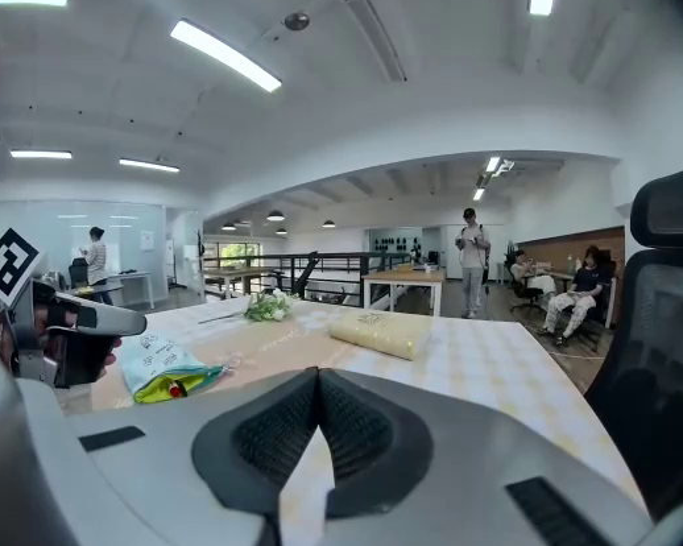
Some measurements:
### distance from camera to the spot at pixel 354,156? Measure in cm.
270.7 cm

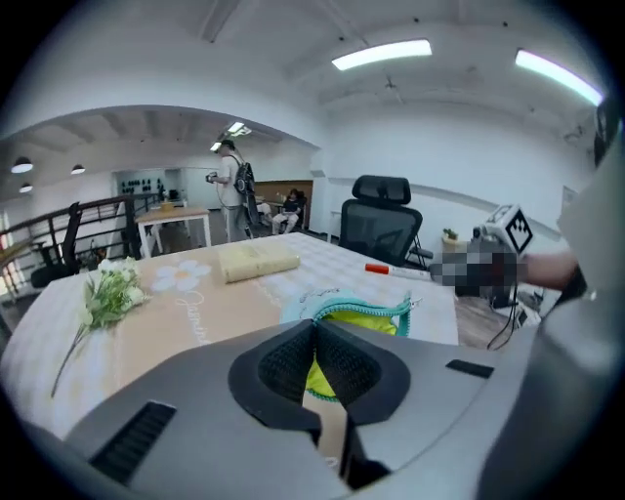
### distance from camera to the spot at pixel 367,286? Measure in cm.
40.4 cm

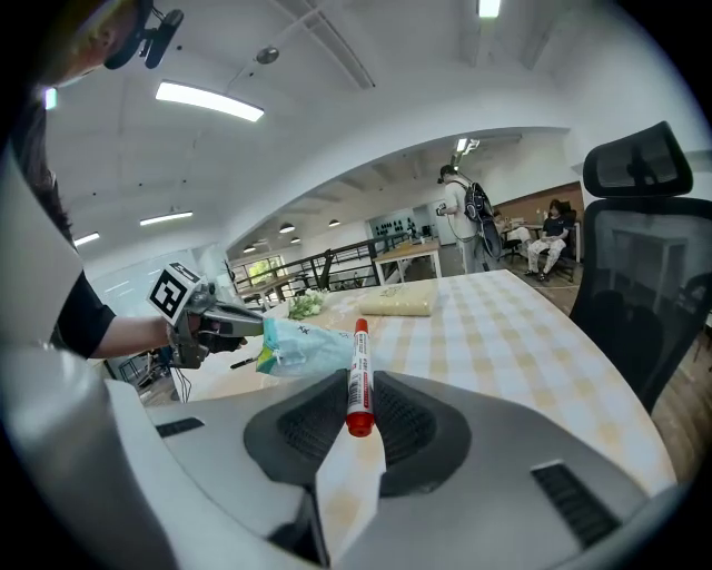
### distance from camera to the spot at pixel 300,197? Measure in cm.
298.7 cm

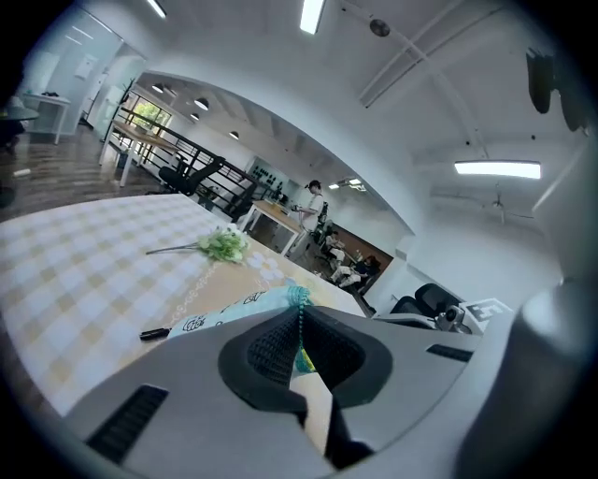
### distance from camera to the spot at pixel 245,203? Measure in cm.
250.5 cm

